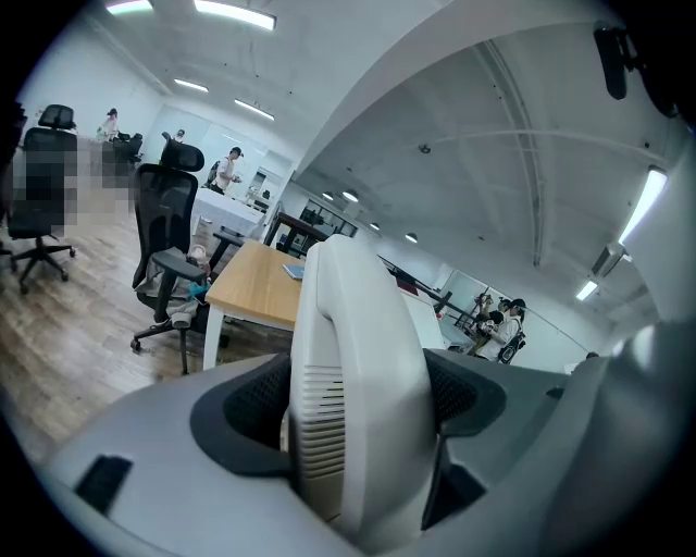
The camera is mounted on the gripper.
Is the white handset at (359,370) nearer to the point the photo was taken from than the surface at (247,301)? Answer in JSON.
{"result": true}
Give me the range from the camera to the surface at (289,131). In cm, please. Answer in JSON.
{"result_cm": 359.5}
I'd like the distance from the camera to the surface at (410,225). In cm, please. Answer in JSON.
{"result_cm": 572.3}
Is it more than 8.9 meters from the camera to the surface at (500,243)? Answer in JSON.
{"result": false}
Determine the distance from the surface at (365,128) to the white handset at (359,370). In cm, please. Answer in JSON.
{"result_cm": 403.8}
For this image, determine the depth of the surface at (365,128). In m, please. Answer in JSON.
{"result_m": 2.700}
